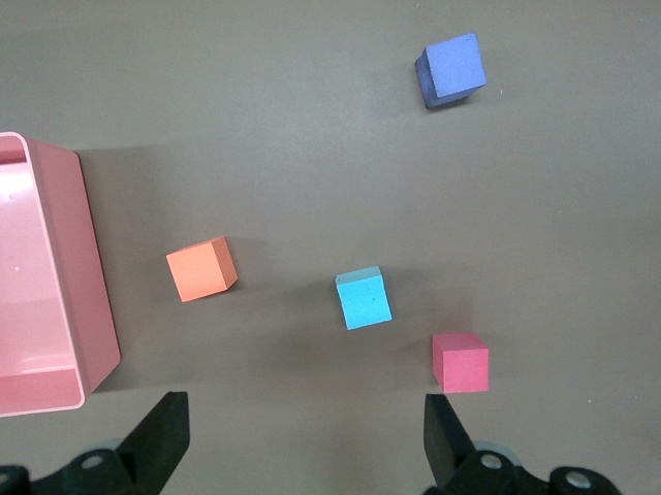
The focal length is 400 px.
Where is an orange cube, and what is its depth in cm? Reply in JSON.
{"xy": [202, 270], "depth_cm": 49.0}
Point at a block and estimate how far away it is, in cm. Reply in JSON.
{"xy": [448, 66], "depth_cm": 45.4}
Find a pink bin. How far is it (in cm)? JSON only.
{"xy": [58, 337], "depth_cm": 56.5}
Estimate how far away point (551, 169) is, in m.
0.530
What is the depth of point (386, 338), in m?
0.568
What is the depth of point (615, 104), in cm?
51.6
